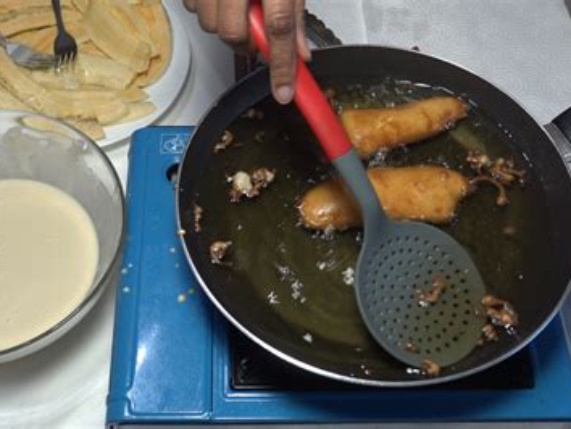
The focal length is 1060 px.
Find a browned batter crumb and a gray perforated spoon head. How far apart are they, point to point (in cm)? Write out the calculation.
Browned batter crumb: at (495, 173), depth ≈ 79.0 cm
Gray perforated spoon head: at (413, 283), depth ≈ 73.3 cm
Difference across the image ≈ 10.5 cm
Depth difference = 79.0 − 73.3 = 5.7 cm
Straight-line distance = √(difference across the image² + depth difference²) = √(10.5² + 5.7²) = 11.9 cm
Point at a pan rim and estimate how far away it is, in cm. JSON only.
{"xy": [389, 383], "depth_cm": 66.4}
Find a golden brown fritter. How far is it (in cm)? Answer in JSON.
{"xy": [392, 195], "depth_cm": 77.9}
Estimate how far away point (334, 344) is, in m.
0.726
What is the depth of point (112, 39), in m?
0.944
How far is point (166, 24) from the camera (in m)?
0.945
